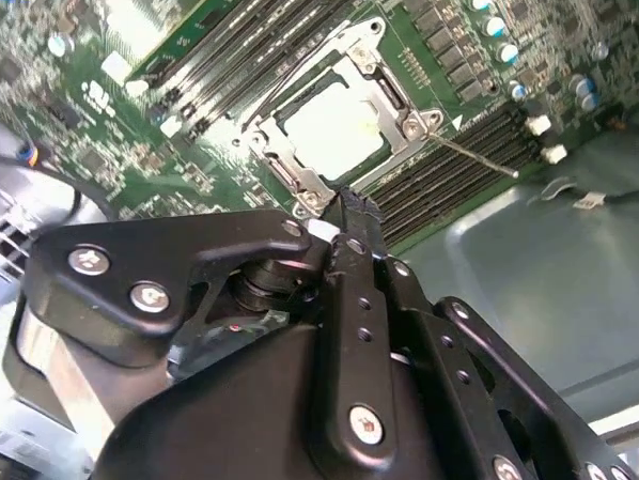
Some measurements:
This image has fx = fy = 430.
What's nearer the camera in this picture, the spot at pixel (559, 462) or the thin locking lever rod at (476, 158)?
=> The spot at pixel (559, 462) is nearer.
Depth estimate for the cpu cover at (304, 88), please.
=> 21.7 cm or so.
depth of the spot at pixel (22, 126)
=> The spot at pixel (22, 126) sits about 23.5 cm away.
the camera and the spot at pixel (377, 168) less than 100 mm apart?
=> no
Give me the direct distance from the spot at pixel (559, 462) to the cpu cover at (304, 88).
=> Straight line: 19.0 cm.
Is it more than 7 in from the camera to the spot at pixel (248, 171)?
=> yes
